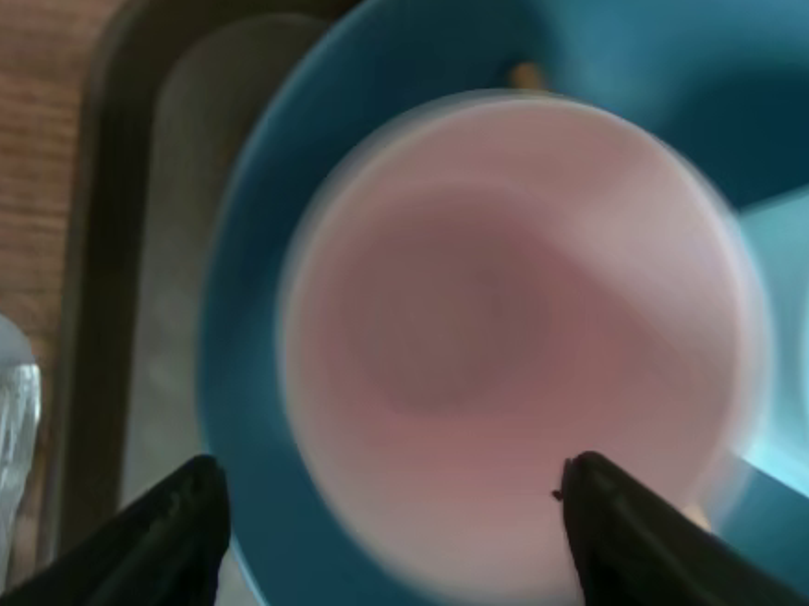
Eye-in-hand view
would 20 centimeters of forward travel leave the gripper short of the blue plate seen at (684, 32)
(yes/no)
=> no
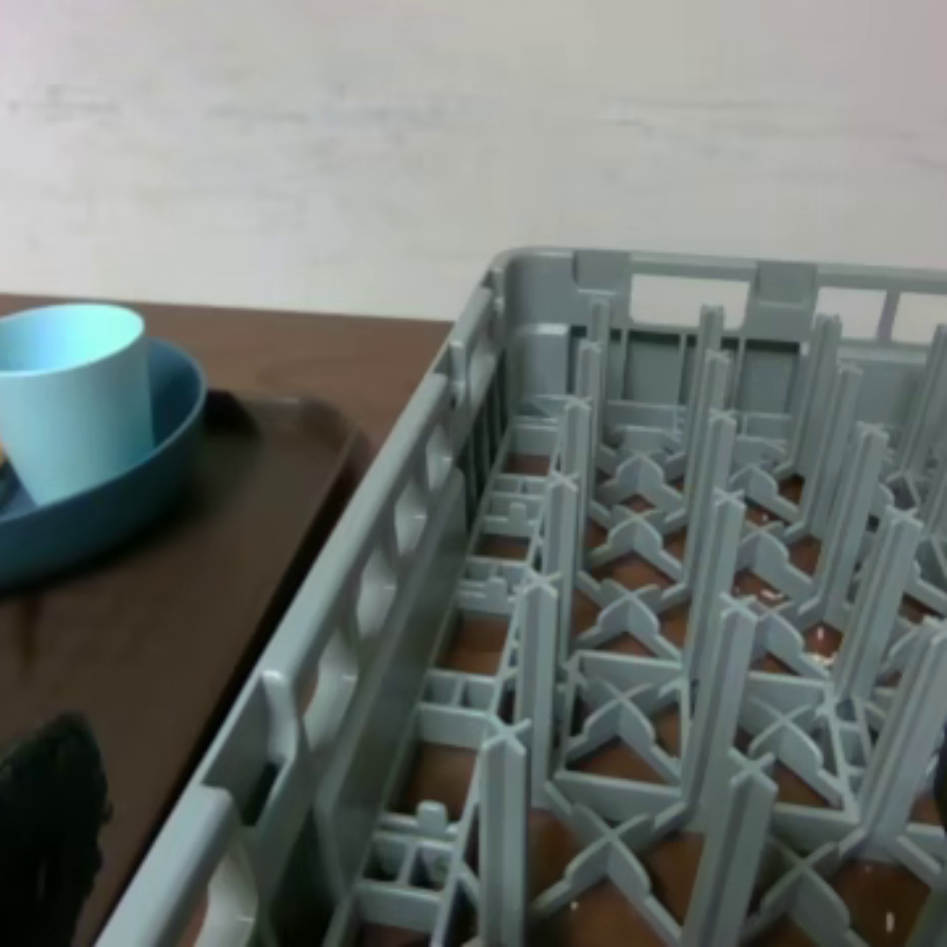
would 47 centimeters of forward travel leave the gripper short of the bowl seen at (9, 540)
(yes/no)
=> no
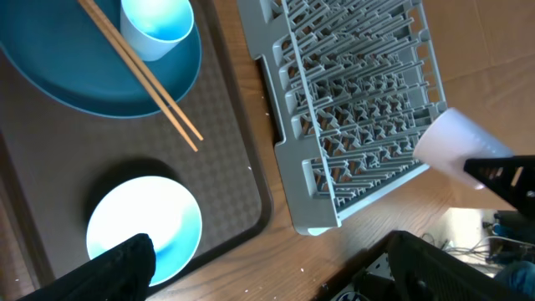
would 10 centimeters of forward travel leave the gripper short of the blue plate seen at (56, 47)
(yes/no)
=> yes
